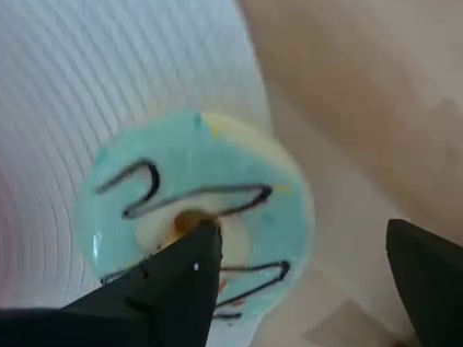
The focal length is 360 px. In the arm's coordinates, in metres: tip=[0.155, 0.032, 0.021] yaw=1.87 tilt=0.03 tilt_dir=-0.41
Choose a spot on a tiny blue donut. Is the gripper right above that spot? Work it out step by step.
Tiny blue donut: pixel (194, 168)
Going straight down, the gripper lands at: (302, 214)
Error right in the picture ≈ -0.035 m
Error up in the picture ≈ 0.017 m
Picture right, in the arm's axes = (cos(yaw), sin(yaw)) = (cos(1.87), sin(1.87)) = (-0.295, 0.956)
Picture up, in the arm's axes = (-sin(yaw), cos(yaw)) = (-0.956, -0.295)
Move = error right × picture right + error up × picture up = -0.035 × (-0.295, 0.956) + 0.017 × (-0.956, -0.295) = (-0.006, -0.038) m
Target = tip + move = (0.155, 0.032) + (-0.006, -0.038) = (0.149, -0.006) m
Length of the move = √((-0.006)² + (-0.038)²) = 0.038 m
Lined up (within 0.02 m)? 0.038 ≥ 0.02, so no
